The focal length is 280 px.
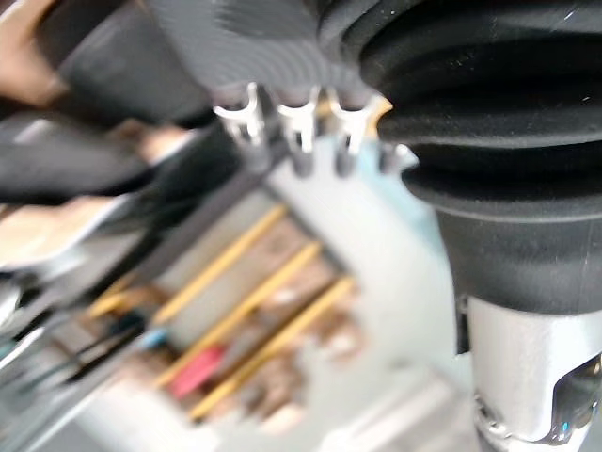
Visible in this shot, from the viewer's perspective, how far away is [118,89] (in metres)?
0.311

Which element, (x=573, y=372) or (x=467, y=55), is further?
(x=573, y=372)

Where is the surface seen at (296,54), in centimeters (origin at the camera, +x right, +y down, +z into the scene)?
(-0.4, -5.9, 9.3)

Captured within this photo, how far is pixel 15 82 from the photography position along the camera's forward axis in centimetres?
24.6

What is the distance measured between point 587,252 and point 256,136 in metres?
0.160

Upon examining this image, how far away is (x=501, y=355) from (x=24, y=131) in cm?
37.8

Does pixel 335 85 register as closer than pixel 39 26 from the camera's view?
Yes

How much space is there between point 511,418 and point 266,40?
0.463 feet

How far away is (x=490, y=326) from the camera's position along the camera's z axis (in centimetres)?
8.2

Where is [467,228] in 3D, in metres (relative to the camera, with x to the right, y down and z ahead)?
(0.040, -0.001, 0.072)

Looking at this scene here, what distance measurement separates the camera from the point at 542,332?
2.87 inches

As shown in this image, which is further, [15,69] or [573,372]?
[15,69]

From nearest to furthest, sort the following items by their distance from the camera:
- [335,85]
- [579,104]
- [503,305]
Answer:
1. [579,104]
2. [503,305]
3. [335,85]

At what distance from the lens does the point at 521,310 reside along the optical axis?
0.242ft

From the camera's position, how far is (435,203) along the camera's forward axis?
7.0 cm

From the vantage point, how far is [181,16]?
3.26 inches

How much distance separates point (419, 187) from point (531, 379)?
0.063m

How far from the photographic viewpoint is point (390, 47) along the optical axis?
0.065 metres

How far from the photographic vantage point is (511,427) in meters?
0.092

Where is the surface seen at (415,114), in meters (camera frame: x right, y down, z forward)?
(0.023, -0.026, 0.062)

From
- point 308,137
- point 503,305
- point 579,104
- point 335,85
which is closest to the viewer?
point 579,104

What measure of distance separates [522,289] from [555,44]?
0.053 metres
